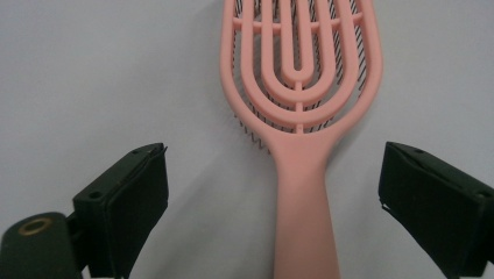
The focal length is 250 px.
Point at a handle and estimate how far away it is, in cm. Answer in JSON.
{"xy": [305, 258], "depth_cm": 9.1}
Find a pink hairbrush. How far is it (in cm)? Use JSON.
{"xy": [301, 95], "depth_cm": 11.2}
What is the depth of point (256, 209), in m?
0.123
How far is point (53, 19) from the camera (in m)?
0.163
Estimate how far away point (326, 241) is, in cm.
9.5
